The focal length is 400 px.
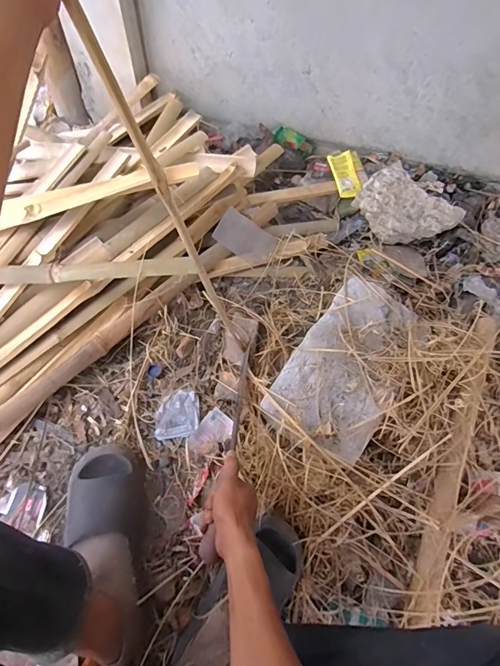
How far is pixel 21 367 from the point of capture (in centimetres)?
74.6

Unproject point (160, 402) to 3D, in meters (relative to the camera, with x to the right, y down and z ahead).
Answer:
(-0.176, 0.136, 0.791)

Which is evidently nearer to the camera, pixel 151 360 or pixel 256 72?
pixel 151 360

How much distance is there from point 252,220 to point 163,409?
47.0 centimetres

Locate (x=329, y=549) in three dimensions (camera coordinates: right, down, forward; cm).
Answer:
(13.5, 36.7, 68.3)

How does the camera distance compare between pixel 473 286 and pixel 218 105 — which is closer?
pixel 473 286

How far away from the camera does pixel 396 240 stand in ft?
3.262

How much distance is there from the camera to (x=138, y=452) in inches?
29.78

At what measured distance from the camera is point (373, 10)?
81.5 cm

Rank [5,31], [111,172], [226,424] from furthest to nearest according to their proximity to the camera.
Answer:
[111,172], [226,424], [5,31]

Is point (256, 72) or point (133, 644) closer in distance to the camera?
point (133, 644)

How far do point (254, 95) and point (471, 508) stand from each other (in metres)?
1.022

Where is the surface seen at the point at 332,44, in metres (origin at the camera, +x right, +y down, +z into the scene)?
(0.182, -0.634, 0.884)

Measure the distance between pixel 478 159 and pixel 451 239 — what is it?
0.208 m

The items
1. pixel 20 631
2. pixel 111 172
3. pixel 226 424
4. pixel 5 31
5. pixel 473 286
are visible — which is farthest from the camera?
pixel 473 286

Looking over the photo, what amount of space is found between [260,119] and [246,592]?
1051mm

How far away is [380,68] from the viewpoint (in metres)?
0.897

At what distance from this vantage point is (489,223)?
964 mm

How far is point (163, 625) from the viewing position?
24.88 inches

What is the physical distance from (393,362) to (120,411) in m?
0.521

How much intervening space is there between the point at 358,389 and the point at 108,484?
0.466 meters

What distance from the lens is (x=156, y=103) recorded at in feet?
3.400

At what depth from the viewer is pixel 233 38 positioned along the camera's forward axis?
92.7cm
